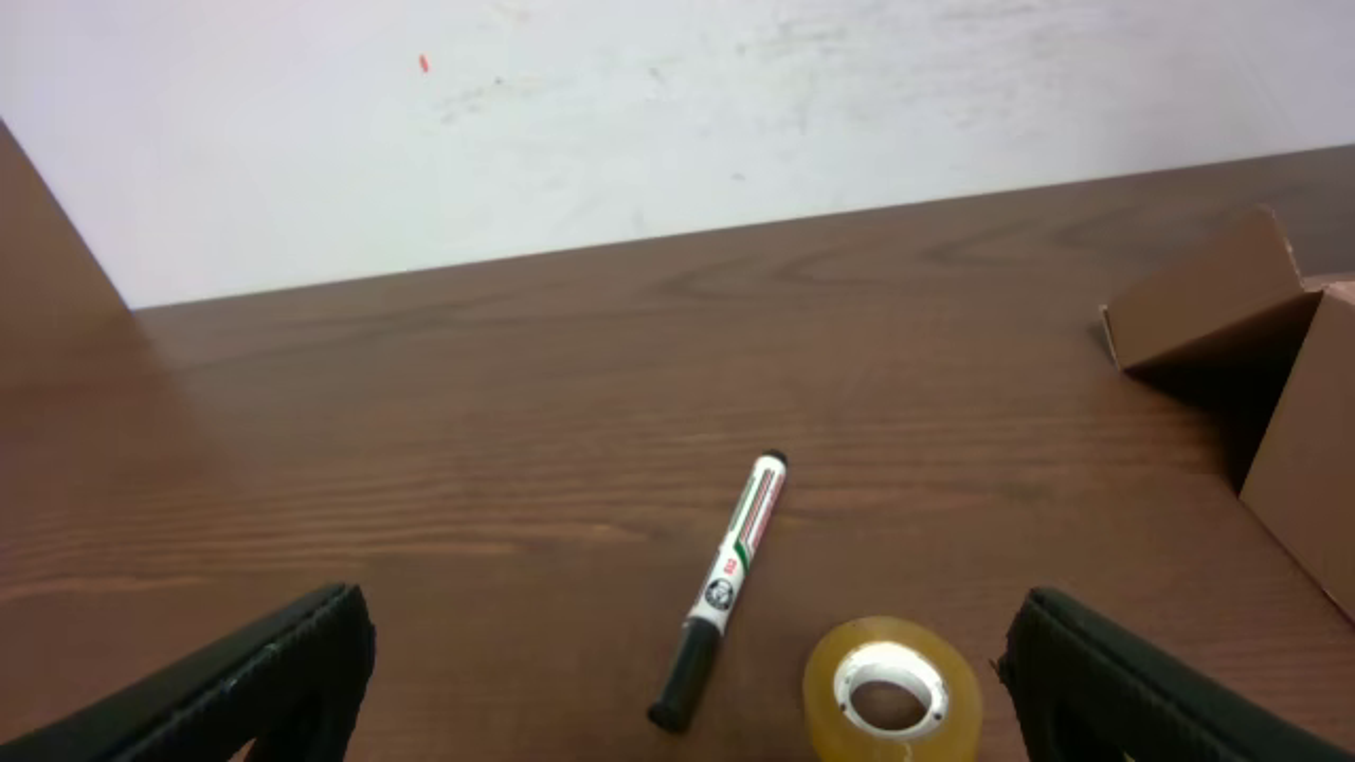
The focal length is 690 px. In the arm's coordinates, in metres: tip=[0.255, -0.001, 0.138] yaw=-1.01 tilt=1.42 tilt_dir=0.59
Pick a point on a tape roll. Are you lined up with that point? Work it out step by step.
Tape roll: pixel (877, 648)
Where the gripper would land if it went straight down: below the image
Offset right in the image ≈ 0.049 m
Offset up in the image ≈ 0.082 m
Image right, in the arm's axes = (cos(yaw), sin(yaw)) = (cos(-1.01), sin(-1.01)) = (0.532, -0.847)
Image up, in the arm's axes = (-sin(yaw), cos(yaw)) = (0.847, 0.532)
Move = offset right × image right + offset up × image up = 0.049 × (0.532, -0.847) + 0.082 × (0.847, 0.532) = (0.096, 0.002) m
New position = tip + move = (0.255, -0.001) + (0.096, 0.002) = (0.351, 0.001) m
Distance to move = √(0.096² + 0.002²) = 0.096 m
Lined up (within 0.02 m)? 0.096 ≥ 0.02, so no
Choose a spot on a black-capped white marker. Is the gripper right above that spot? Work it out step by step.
Black-capped white marker: pixel (708, 617)
Where the gripper would land if it went straight down: below the image
Offset right in the image ≈ -0.009 m
Offset up in the image ≈ 0.104 m
Image right, in the arm's axes = (cos(yaw), sin(yaw)) = (cos(-1.01), sin(-1.01)) = (0.532, -0.847)
Image up, in the arm's axes = (-sin(yaw), cos(yaw)) = (0.847, 0.532)
Move = offset right × image right + offset up × image up = -0.009 × (0.532, -0.847) + 0.104 × (0.847, 0.532) = (0.083, 0.063) m
New position = tip + move = (0.255, -0.001) + (0.083, 0.063) = (0.338, 0.062) m
Distance to move = √(0.083² + 0.063²) = 0.104 m
Lined up (within 0.02 m)? 0.104 ≥ 0.02, so no
